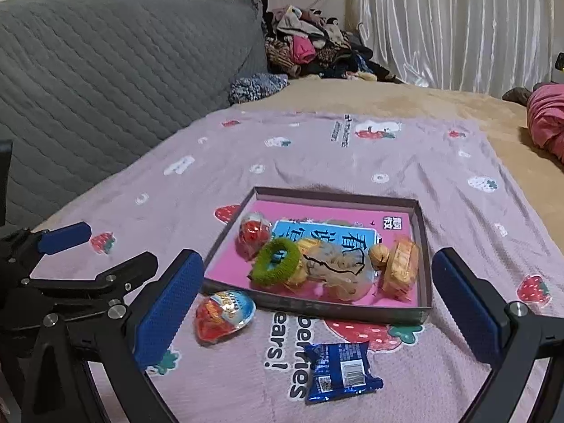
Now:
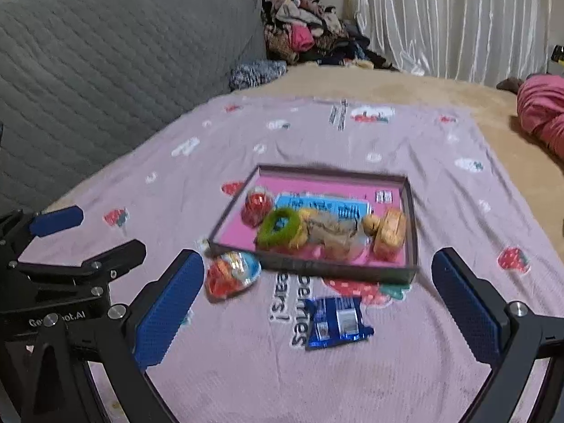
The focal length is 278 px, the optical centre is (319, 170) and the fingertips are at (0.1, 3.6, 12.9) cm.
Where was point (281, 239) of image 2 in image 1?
[278, 277]
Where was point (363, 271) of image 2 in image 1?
[371, 311]
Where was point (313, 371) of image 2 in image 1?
out of view
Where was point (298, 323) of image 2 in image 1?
[297, 371]
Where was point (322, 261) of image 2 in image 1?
[325, 301]
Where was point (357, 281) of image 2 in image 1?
[363, 323]
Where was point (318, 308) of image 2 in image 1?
[319, 356]
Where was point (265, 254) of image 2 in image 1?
[261, 293]
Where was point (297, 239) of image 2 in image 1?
[296, 276]
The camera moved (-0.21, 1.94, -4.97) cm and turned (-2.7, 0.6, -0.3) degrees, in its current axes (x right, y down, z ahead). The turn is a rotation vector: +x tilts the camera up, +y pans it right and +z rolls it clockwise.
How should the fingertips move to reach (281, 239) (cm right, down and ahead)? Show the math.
Same point in image 1: (278, 277)
Lens distortion: too large to triangulate
Depth by eye ≈ 37.5 cm
Right of the camera ≈ -5.3 cm
Down from the camera ≈ 9.6 cm
Offset = (right, down, depth) - fingertips = (-5.3, 9.6, 37.5) - (0.1, 3.6, 12.9) = (-5.4, 6.0, 24.6) cm
Between the fingers? no
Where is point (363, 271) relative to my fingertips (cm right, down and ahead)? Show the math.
Same point in image 1: (371, 311)
Lens distortion: too large to triangulate
Depth by eye ≈ 34.6 cm
Right of the camera ≈ 5.8 cm
Down from the camera ≈ 13.2 cm
Offset = (right, down, depth) - fingertips = (5.8, 13.2, 34.6) - (0.1, 3.6, 12.9) = (5.7, 9.6, 21.7) cm
Between the fingers? no
